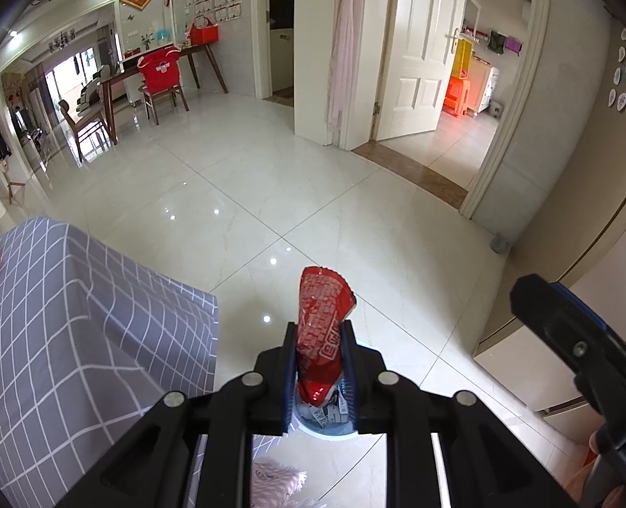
> is the surface at (x=275, y=295) nearer to camera compared to the surface at (x=220, y=185)
Yes
> Need depth of the surface at (x=360, y=114) from the camera. A rough figure will do.
Approx. 1.4 m
> the depth at the surface at (x=434, y=70)? A rough figure will do.
Approx. 1.4 m
> Now find how far the surface at (x=308, y=197) is from the surface at (x=220, y=185). A rough figure will do.
Approx. 0.5 m
> Is the surface at (x=345, y=189) at less than 2 m from the camera?
Yes
> Estimate how far from the lens the surface at (x=156, y=165) is. A rough figure will do.
Approx. 1.5 m
> What's the depth of the surface at (x=308, y=197) in this frame? A rough figure will do.
Approx. 1.3 m
> Roughly how far is the surface at (x=345, y=189) from the surface at (x=156, y=165) in the actual scene? A rough figure will do.
Approx. 1.3 m
